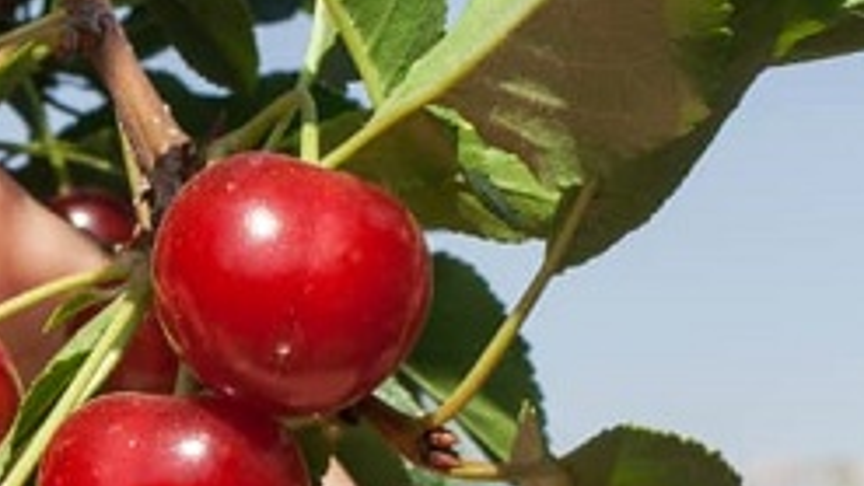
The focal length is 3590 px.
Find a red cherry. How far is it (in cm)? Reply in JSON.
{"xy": [288, 281], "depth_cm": 27.9}
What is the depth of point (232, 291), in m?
0.280
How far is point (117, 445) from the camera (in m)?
0.289
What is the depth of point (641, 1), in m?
0.266
